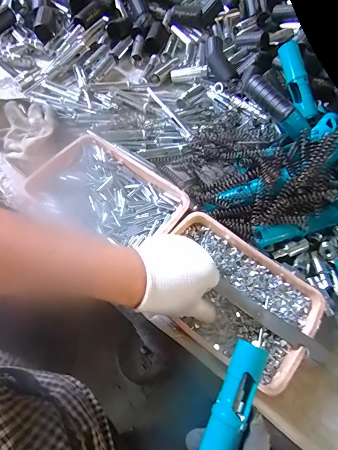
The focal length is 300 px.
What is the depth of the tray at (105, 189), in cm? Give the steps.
Edges: (47, 161), (167, 233)
Actual span ≈ 19.9 cm
Apparent span = √((167 - 47)² + (233 - 161)²) = 140 px
Depth = focal length · actual span / apparent span = 300 · 19.9 / 140 = 42.6 cm
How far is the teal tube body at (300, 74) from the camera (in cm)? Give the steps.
Edges: (286, 42), (309, 118)
Actual span ≈ 12.5 cm
Apparent span = √((309 - 286)² + (118 - 42)²) = 79 px
Depth = focal length · actual span / apparent span = 300 · 12.5 / 79 = 47.5 cm
